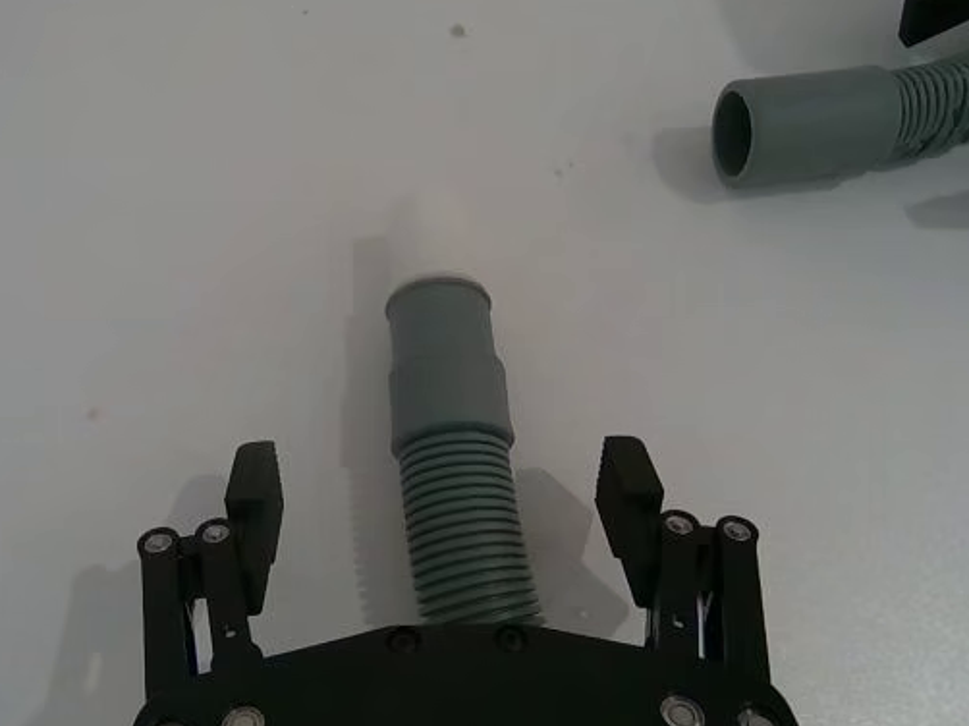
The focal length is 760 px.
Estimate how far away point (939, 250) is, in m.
0.200
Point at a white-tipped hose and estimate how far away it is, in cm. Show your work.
Pixel: (446, 377)
Edge pixels: (392, 421), (507, 404)
Size in the image = √((507 − 392)² + (421 − 404)²) = 116 px
Actual size ≈ 2.1 cm
Distance = focal length × actual size / size in the image = 760 × 2.1 / 116 = 13.8 cm
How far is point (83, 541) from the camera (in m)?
0.134
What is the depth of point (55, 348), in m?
0.149
